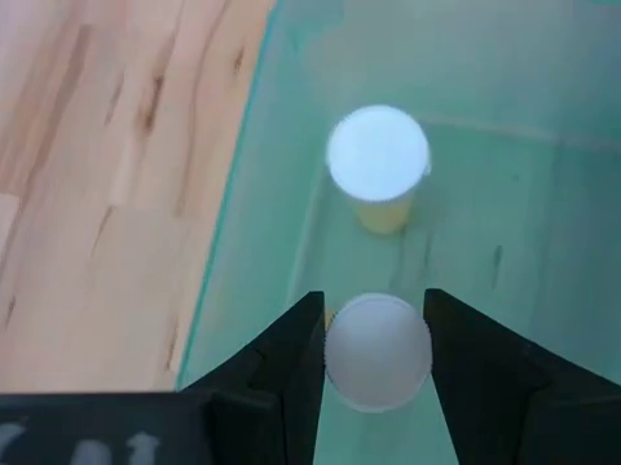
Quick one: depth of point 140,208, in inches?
8
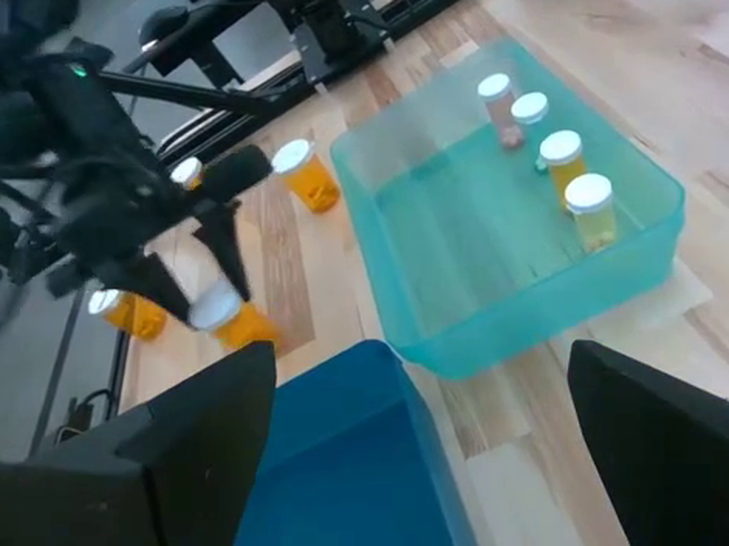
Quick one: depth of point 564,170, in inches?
13
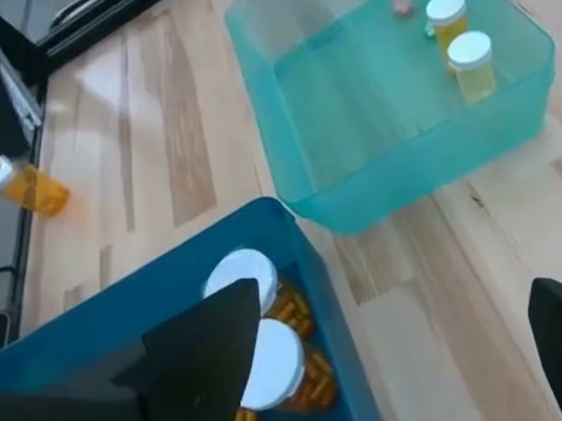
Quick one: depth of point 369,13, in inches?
18
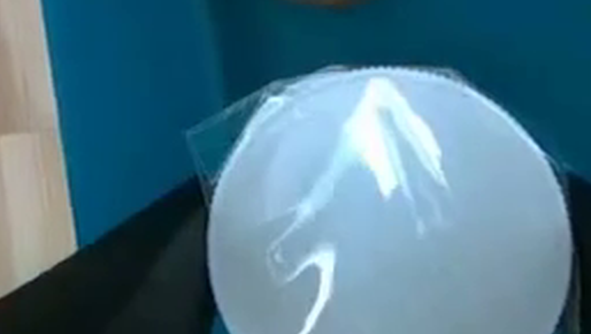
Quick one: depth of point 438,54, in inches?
7
